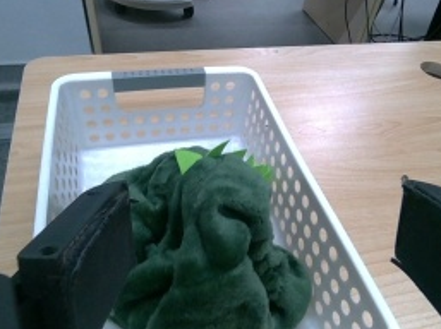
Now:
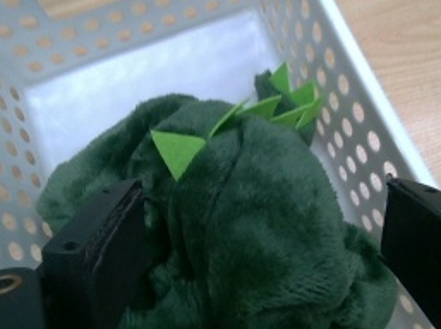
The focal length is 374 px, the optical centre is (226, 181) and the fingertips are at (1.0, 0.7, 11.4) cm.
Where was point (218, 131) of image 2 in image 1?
[210, 155]
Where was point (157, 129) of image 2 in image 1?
[177, 150]
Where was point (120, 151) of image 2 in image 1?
[144, 175]
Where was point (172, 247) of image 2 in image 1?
[167, 227]
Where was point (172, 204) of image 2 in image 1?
[177, 188]
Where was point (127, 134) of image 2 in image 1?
[151, 166]
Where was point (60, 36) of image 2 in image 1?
[118, 122]
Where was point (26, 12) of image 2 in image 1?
[106, 102]
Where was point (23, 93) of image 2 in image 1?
[79, 152]
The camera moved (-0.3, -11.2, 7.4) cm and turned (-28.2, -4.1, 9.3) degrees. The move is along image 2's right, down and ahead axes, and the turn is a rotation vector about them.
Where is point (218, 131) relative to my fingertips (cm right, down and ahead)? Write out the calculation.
Match in image 1: (210, 155)
Lens distortion: small
With the camera's turn undone = (210, 155) rotated by (28.2, 4.1, -9.3) degrees = (215, -52)
Shift in y = -52 − 131 = -183 px
Pixels from centre = -52 − 181 = -233 px
Depth = (focal length × move down − pixels from centre × move ahead) ÷ shift = (374 × (-11.2) − (-233) × 7.4) ÷ (-183) = (-4188.8 − (-1724.2)) ÷ (-183) = -2464.6 ÷ (-183) = 13.5 cm
Right of the camera = (x − centre x) × depth ÷ focal length = (218 − 226) × 13.5 ÷ 374 = -0.3 cm
Down from the camera = (y − centre y) × depth ÷ focal length = (131 − 181) × 13.5 ÷ 374 = -1.8 cm
Offset = (right, down, depth) − fingertips = (-0.3, -1.8, 13.5) − (1.0, 0.7, 11.4) = (-1.3, -2.5, 2.1) cm
Between the fingers? no
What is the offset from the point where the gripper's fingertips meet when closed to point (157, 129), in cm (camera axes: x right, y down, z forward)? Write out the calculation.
Match in image 1: (177, 150)
Lens distortion: small
With the camera's turn undone = (177, 150) rotated by (28.2, 4.1, -9.3) degrees = (176, -51)
Shift in y = -51 − 129 = -180 px
Pixels from centre = -51 − 181 = -232 px
Depth = (focal length × move down − pixels from centre × move ahead) ÷ shift = (374 × (-11.2) − (-232) × 7.4) ÷ (-180) = (-4188.8 − (-1716.8)) ÷ (-180) = -2472 ÷ (-180) = 13.7 cm
Right of the camera = (x − centre x) × depth ÷ focal length = (157 − 226) × 13.7 ÷ 374 = -2.5 cm
Down from the camera = (y − centre y) × depth ÷ focal length = (129 − 181) × 13.7 ÷ 374 = -1.9 cm
Offset = (right, down, depth) − fingertips = (-2.5, -1.9, 13.7) − (1.0, 0.7, 11.4) = (-3.5, -2.6, 2.3) cm
Between the fingers? no
